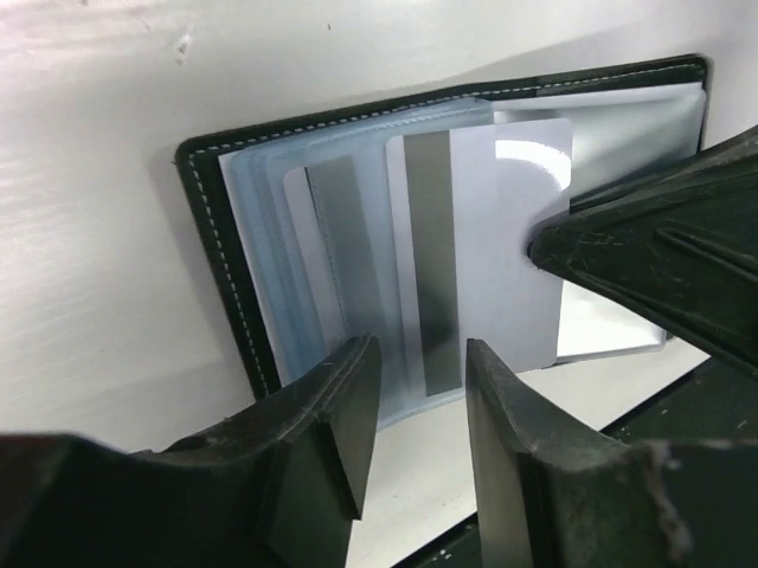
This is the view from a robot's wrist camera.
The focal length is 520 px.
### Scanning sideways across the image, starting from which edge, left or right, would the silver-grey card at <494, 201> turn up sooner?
right

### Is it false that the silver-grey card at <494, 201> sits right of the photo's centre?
no

